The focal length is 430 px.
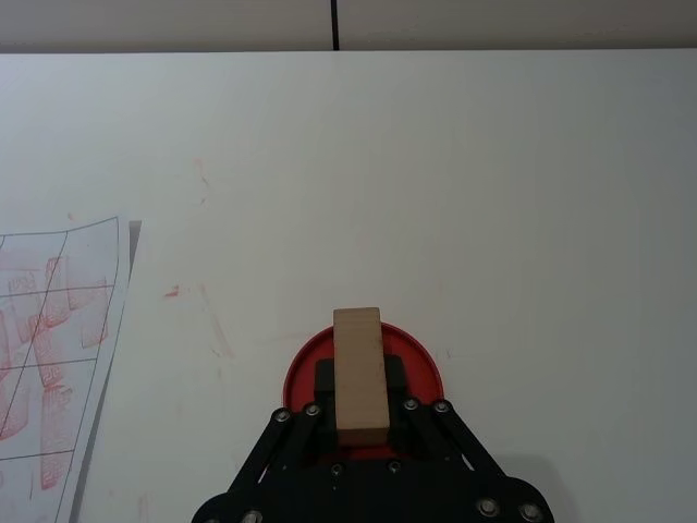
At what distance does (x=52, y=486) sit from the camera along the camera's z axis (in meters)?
0.174

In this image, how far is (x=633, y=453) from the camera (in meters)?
0.178

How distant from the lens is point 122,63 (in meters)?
0.294

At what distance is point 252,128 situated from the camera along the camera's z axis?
0.866 ft

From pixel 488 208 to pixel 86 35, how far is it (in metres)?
0.325

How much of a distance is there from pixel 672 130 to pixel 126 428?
0.341 metres

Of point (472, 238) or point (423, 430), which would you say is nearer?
point (423, 430)

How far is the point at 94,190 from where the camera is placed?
0.244 m

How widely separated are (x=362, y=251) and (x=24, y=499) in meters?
0.179

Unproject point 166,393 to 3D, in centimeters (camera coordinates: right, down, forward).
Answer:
(-8.2, 6.0, 19.4)

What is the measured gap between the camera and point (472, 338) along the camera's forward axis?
20.3cm

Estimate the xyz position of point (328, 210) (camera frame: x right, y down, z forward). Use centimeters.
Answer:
(-1.1, -2.8, 23.7)

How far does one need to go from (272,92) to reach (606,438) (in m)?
0.263

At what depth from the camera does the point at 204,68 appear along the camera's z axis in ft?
0.955

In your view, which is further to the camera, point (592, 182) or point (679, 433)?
point (592, 182)

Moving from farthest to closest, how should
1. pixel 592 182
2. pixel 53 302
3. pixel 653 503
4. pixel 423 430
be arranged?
pixel 592 182
pixel 53 302
pixel 653 503
pixel 423 430

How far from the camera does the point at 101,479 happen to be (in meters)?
0.175

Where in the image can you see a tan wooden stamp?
(358, 372)
